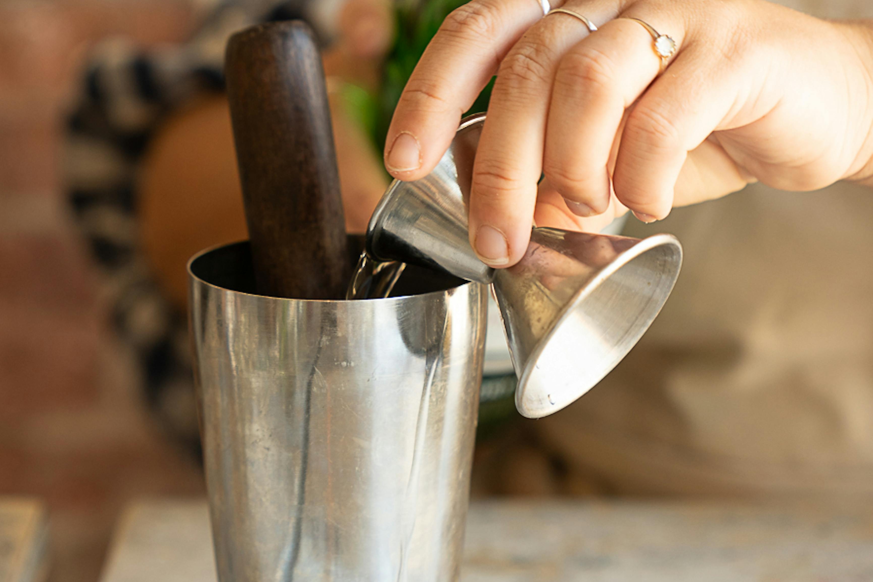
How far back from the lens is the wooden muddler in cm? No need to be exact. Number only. 55
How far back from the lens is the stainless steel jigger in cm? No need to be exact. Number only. 50
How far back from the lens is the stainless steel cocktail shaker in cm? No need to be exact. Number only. 54
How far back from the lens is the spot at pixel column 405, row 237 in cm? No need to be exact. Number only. 53
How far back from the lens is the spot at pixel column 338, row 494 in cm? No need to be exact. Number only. 54
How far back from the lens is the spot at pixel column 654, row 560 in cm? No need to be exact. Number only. 75
